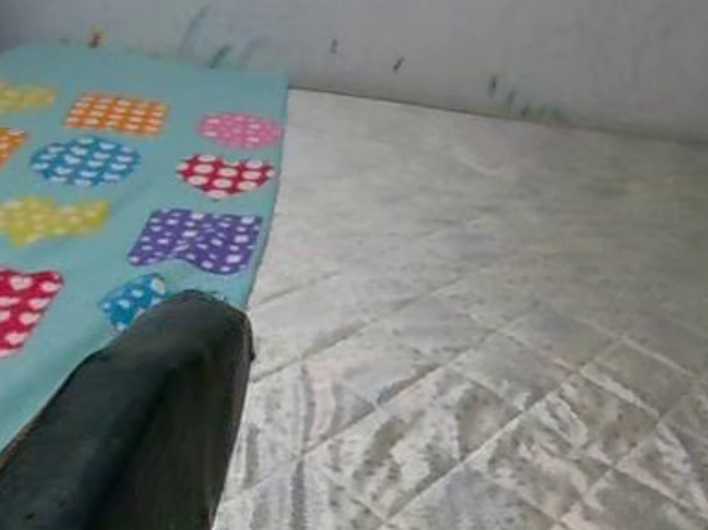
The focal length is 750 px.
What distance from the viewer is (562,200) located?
1.15 meters

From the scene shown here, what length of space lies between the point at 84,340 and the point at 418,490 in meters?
0.34

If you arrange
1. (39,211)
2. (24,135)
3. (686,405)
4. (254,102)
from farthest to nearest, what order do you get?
(254,102) > (24,135) > (39,211) > (686,405)

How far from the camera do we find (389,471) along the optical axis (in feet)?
2.03

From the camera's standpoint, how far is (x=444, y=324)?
0.81m

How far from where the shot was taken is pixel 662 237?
1.08 meters

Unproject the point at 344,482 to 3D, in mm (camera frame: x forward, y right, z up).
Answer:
(603, -7, -176)

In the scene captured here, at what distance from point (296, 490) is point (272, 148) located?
668 mm

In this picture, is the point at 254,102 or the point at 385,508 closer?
the point at 385,508

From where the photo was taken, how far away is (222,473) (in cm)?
9.5

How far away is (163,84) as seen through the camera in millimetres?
1295

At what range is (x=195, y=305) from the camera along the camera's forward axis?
3.63 inches

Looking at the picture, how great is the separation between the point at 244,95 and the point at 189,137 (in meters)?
0.21

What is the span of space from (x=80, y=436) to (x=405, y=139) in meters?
1.24

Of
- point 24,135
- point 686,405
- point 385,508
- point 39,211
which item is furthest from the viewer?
point 24,135

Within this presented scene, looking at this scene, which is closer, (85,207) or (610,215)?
(85,207)

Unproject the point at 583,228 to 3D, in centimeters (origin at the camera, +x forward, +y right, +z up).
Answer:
(107.2, 33.6, 5.4)

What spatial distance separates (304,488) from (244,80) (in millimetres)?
942

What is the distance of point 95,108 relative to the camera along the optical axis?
117.2 centimetres

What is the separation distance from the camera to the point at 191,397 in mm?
79

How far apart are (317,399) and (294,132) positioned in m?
0.64

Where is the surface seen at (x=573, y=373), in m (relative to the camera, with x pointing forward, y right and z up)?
(0.759, 0.229, -0.113)

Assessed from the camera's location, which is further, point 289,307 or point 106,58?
point 106,58
